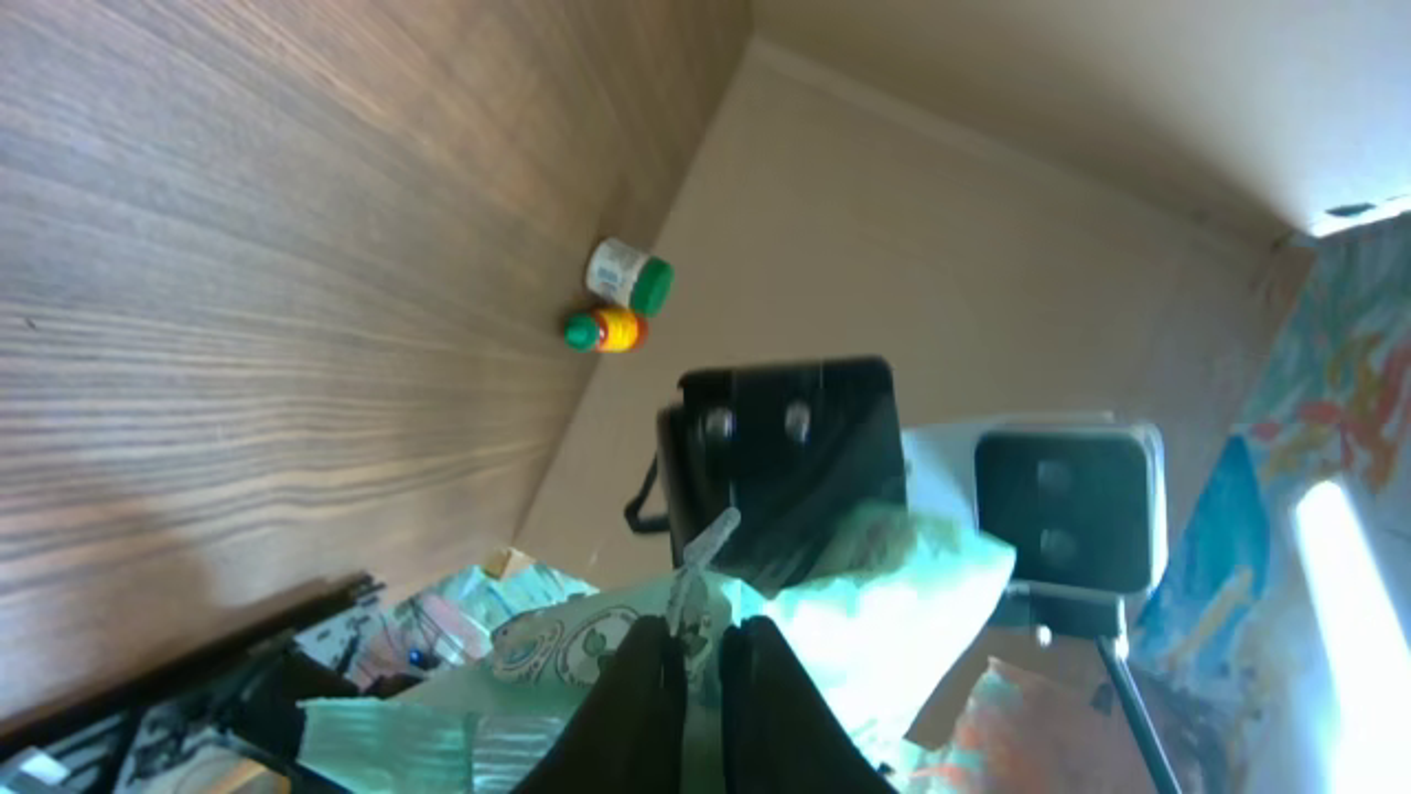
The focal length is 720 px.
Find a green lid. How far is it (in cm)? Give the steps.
Pixel: (653, 279)
Edge pixels: (640, 312), (665, 261)
Size in pixels = √((665 - 640)² + (312 - 261)²) = 57 px
Actual size ≈ 6.3 cm
Distance from the camera = focal length · actual size / size in pixels = 720 · 6.3 / 57 = 79.6 cm
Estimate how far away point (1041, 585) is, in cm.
19.7
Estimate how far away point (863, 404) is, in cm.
18.8
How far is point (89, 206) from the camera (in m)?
0.27
